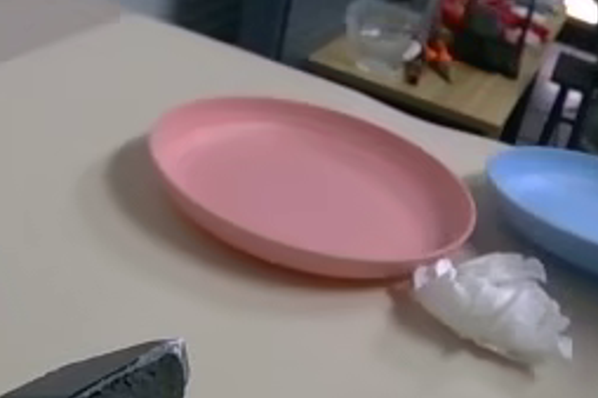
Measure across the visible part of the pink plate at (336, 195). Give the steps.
Actual size ≈ 18.4 cm
Endpoints: (150, 146), (471, 232)
Size in the image = √((471 - 150)² + (232 - 146)²) = 332 px
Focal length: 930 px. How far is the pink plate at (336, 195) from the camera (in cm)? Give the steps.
Distance from the camera = focal length · actual size / size in the image = 930 · 18.4 / 332 = 51.5 cm
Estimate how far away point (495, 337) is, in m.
0.459
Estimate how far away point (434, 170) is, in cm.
59.3
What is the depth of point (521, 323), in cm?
45.7
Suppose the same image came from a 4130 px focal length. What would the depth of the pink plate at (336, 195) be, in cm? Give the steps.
Distance from the camera = focal length · actual size / size in the image = 4130 · 18.4 / 332 = 228.9 cm
